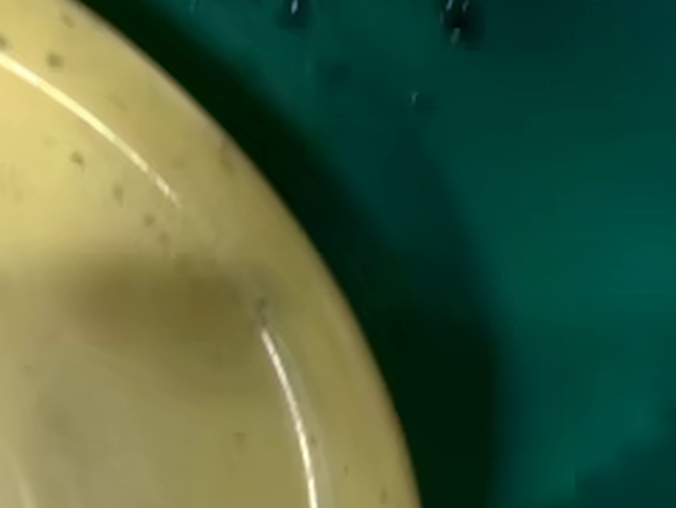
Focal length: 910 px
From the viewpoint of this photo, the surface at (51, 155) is 114 mm away.
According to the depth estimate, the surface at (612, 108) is 113 mm from the camera.
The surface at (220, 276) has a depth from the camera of 117 mm.
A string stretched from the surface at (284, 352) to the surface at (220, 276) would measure 13 mm.
